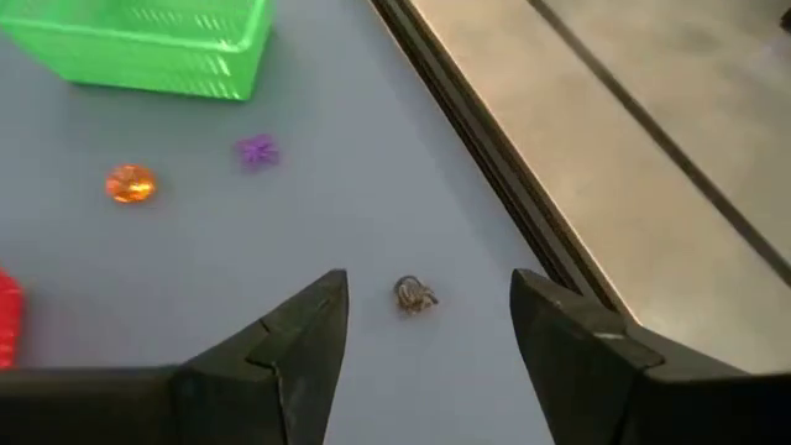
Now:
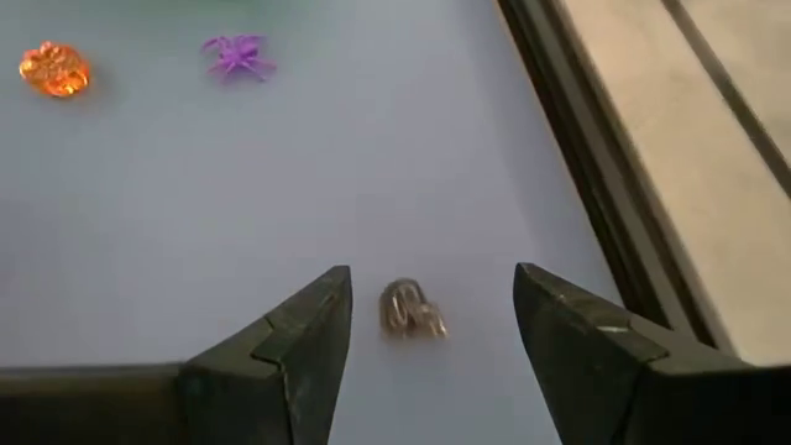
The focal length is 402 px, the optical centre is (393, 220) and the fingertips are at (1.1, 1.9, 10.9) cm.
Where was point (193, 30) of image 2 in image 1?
[218, 136]
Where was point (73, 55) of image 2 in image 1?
[142, 171]
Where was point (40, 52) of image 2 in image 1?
[118, 174]
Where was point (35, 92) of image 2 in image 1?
[114, 202]
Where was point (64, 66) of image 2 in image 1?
[137, 180]
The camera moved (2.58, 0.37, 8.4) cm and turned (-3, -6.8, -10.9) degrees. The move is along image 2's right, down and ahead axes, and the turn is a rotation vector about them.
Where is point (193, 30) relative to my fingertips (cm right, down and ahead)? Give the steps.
In image 1: (218, 136)
Lens distortion: small
Without the rotation = (218, 136) rotated by (3, 6.8, 10.9) degrees = (290, 91)
Disparity in x = 290 - 193 = 97 px
Pixels from centre = 290 - 393 = -103 px
Depth = (focal length × move right - pixels from centre × move ahead) / disparity = (402 × 2.58 - (-103) × 8.4) / 97 = (1037.16 - (-865.2)) / 97 = 1902.36 / 97 = 19.6 cm
Right of the camera ≈ -9.9 cm
Down from the camera ≈ -9.4 cm
From the fingertips = (right, down, depth) - fingertips = (-9.9, -9.4, 19.6) - (1.1, 1.9, 10.9) = (-11.0, -11.3, 8.7) cm
Between the fingers? no
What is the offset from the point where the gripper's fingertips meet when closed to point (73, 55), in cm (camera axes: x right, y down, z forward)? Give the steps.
In image 1: (142, 171)
Lens distortion: small
Without the rotation = (142, 171) rotated by (3, 6.8, 10.9) degrees = (216, 113)
Disparity in x = 216 - 73 = 143 px
Pixels from centre = 216 - 393 = -177 px
Depth = (focal length × move right - pixels from centre × move ahead) / disparity = (402 × 2.58 - (-177) × 8.4) / 143 = (1037.16 - (-1486.8)) / 143 = 2523.96 / 143 = 17.7 cm
Right of the camera ≈ -14.3 cm
Down from the camera ≈ -7.4 cm
From the fingertips = (right, down, depth) - fingertips = (-14.3, -7.4, 17.7) - (1.1, 1.9, 10.9) = (-15.4, -9.3, 6.8) cm
Between the fingers? no
